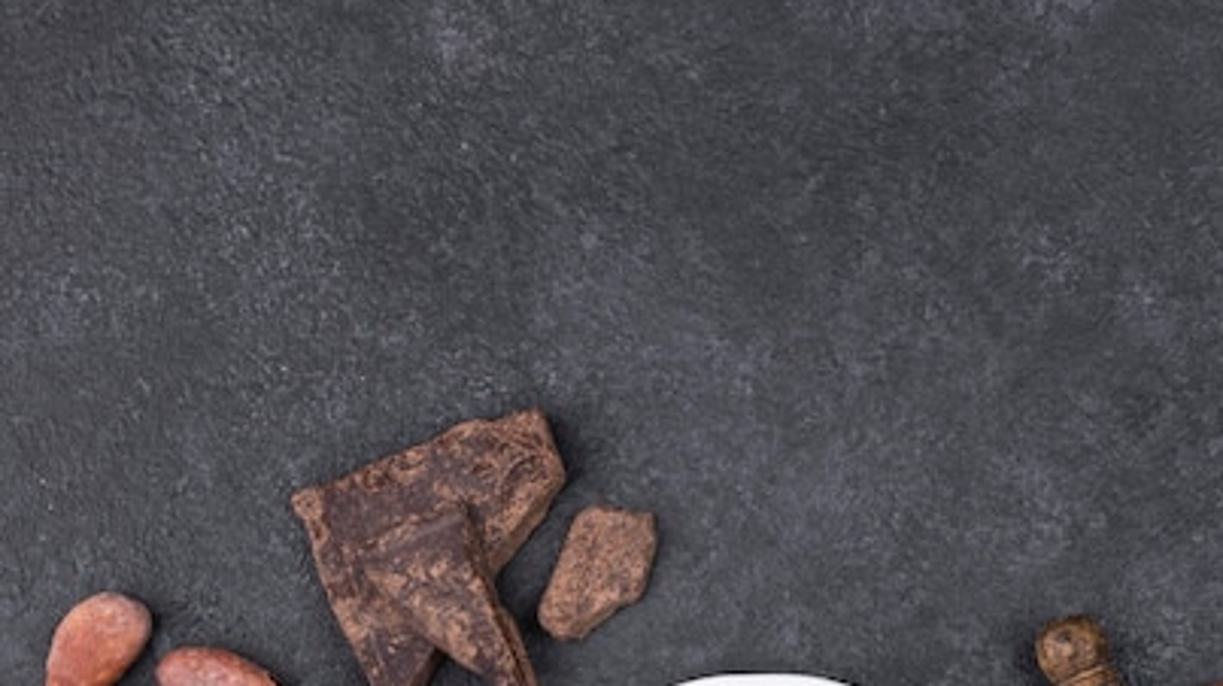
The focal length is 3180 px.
- The chocolate piece seen at (417,493): less than 2m from camera? Answer yes or no.
- yes
- please estimate depth for the point at (569,660)
Answer in a sentence.
- It's roughly 0.622m from the lens.
- The point at (869,83) is how far from the camera? Answer in a sentence.
- It's 0.635m away.
- Could you work out the distance between the chocolate piece seen at (417,493) and the point at (569,660)? Answer in a sentence.
- It comes to 0.044m.
- If you stretched a string from the point at (981,481) straight to the point at (110,210), how long would it be? Tell me briefly.
- ~0.183m
- What's the depth to the point at (981,481)? Tell me briefly.
- Approximately 0.625m.
- How far is the point at (110,210) from me, looking through this camera? Tell me briefly.
- Maybe 0.640m.
